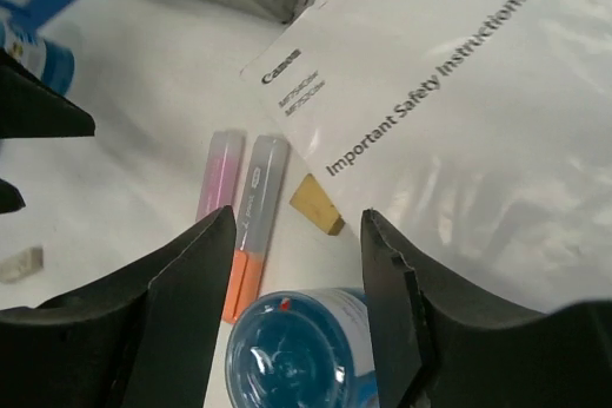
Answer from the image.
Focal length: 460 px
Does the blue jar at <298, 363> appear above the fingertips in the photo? No.
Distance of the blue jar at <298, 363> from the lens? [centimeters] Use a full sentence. The depth of the blue jar at <298, 363> is 18.8 cm.
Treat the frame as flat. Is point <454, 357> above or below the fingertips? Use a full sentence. Point <454, 357> appears below the fingertips in the frame.
